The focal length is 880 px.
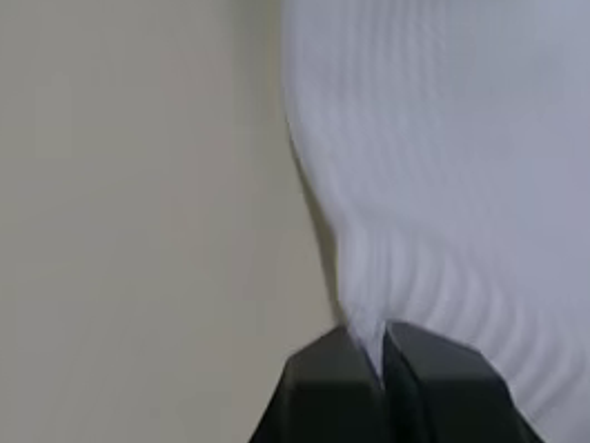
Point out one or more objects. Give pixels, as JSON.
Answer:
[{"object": "sock", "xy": [526, 201]}]

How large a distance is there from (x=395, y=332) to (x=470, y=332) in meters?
0.025

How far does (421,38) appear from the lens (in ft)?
0.502

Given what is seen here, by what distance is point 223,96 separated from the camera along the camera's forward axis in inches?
6.05

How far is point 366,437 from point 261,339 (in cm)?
5.8

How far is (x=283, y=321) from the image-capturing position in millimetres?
128

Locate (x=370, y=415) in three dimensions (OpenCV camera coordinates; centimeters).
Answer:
(0.6, 1.6, 7.2)

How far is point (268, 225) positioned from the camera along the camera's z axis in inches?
5.43

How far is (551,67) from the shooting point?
0.500 ft

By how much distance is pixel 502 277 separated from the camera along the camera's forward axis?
11.7 cm

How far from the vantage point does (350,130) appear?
141mm

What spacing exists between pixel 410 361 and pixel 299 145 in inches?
2.79

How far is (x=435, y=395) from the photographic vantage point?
7.2 centimetres

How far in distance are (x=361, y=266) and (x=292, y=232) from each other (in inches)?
0.86

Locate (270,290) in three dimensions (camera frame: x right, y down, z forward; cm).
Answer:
(-0.4, 1.1, 13.1)
